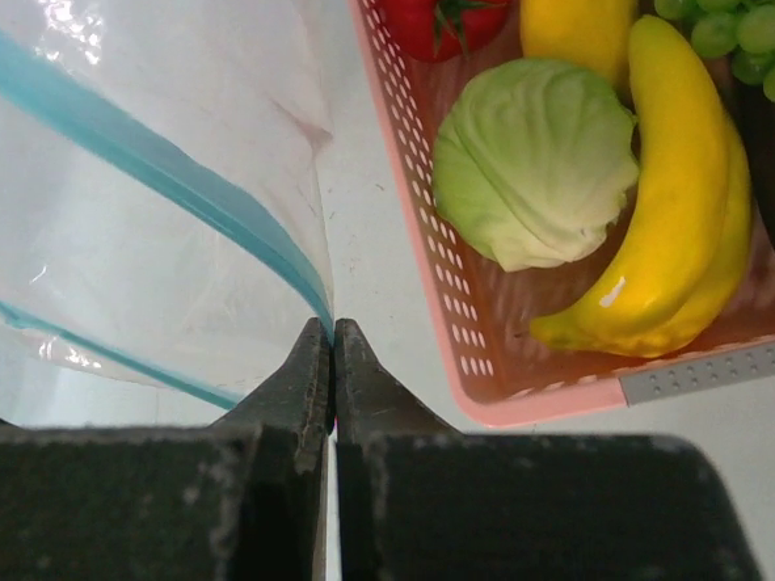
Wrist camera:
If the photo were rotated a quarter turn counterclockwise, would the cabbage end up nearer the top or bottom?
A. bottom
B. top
B
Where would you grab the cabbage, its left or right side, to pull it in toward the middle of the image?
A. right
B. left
B
